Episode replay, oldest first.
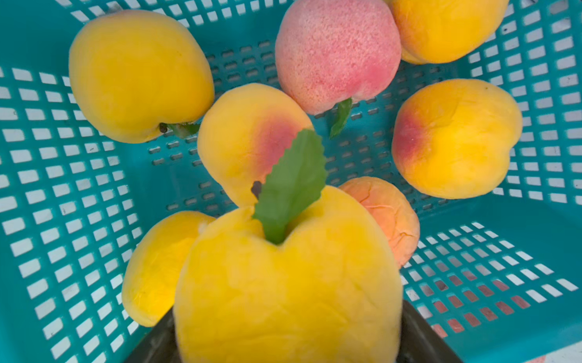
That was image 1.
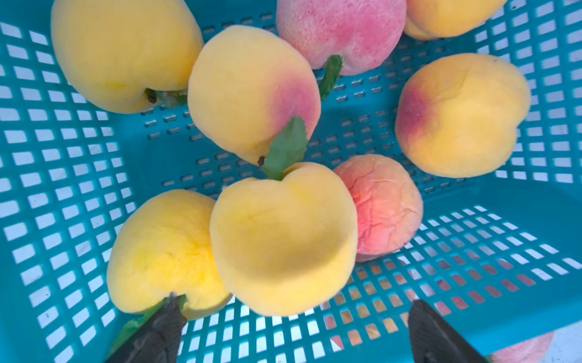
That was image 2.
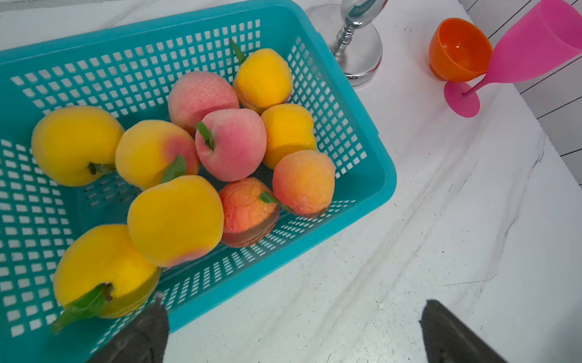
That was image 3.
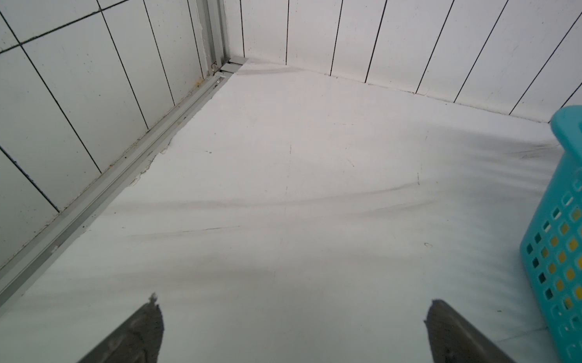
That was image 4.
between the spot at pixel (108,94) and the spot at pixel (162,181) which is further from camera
the spot at pixel (108,94)
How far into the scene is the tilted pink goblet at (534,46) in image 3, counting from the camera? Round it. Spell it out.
thirteen inches
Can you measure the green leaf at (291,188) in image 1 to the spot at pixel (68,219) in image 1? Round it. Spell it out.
six inches
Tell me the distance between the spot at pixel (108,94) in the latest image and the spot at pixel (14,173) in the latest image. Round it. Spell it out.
four inches
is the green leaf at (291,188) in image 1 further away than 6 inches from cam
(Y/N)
N
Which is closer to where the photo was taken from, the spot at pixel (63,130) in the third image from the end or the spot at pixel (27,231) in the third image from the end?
the spot at pixel (27,231) in the third image from the end
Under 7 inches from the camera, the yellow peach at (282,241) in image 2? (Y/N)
Y
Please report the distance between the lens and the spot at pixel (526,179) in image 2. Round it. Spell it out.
eight inches
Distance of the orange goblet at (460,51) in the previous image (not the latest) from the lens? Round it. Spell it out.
eighteen inches
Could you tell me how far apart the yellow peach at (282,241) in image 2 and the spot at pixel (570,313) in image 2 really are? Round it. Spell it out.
six inches
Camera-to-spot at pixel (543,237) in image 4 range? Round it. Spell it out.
eight inches
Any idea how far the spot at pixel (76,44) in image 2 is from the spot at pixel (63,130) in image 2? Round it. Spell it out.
two inches
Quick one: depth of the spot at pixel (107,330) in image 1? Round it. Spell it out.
seven inches
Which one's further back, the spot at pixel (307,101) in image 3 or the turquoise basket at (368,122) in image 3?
the spot at pixel (307,101) in image 3
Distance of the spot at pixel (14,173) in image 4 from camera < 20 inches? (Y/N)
Y
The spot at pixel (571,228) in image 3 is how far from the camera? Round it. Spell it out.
eighteen inches
